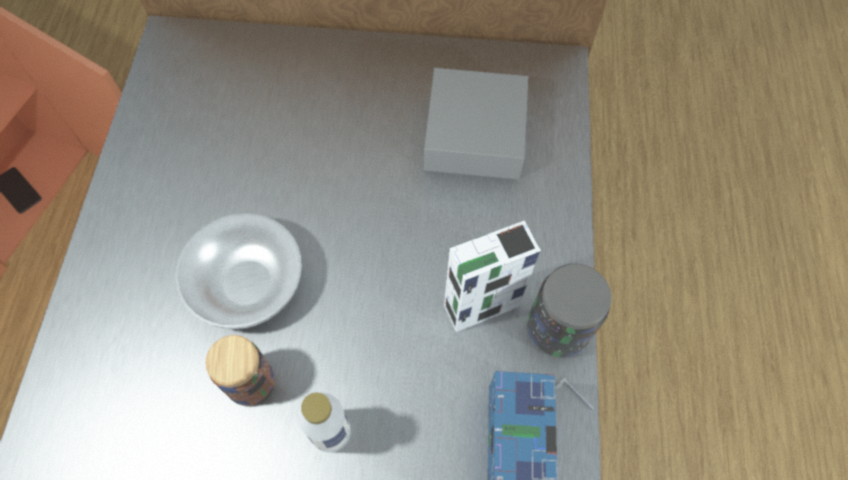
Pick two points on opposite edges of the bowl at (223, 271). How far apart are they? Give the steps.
Real span ≈ 15.2 cm
Opposite edges: (176, 271), (300, 271)
Span in pixels = 300 - 176 = 124 px
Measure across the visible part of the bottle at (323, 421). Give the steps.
Real span ≈ 4.5 cm
Opposite edges: (304, 431), (344, 412)
Span in pixels = √((344 - 304)² + (431 - 412)²) = 44 px
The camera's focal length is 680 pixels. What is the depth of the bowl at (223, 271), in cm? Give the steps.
Distance from the camera = focal length × real span / span in pixels = 680 × 15.2 / 124 = 83.4 cm
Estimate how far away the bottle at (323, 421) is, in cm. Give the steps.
Distance from the camera = focal length × real span / span in pixels = 680 × 4.5 / 44 = 69.5 cm
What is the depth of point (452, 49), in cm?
106.4
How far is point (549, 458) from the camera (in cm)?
72.3
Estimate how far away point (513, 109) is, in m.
0.946
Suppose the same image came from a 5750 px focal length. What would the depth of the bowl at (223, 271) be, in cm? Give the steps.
Distance from the camera = focal length × real span / span in pixels = 5750 × 15.2 / 124 = 704.8 cm
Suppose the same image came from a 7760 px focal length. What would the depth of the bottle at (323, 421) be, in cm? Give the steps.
Distance from the camera = focal length × real span / span in pixels = 7760 × 4.5 / 44 = 793.6 cm
